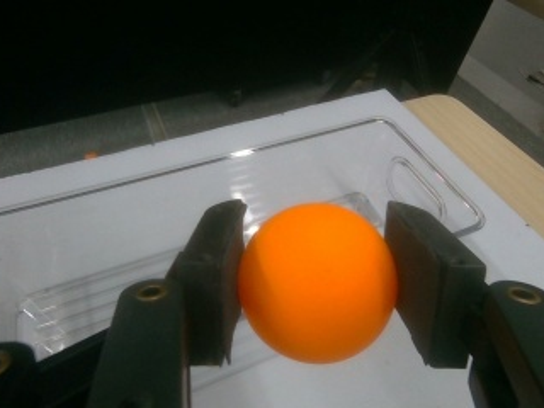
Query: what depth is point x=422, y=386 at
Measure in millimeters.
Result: 206
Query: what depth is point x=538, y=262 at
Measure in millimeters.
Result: 262
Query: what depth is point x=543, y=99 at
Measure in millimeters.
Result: 1595
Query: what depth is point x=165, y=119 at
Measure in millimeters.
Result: 1326
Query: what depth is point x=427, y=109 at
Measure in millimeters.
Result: 411
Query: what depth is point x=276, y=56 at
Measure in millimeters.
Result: 1323
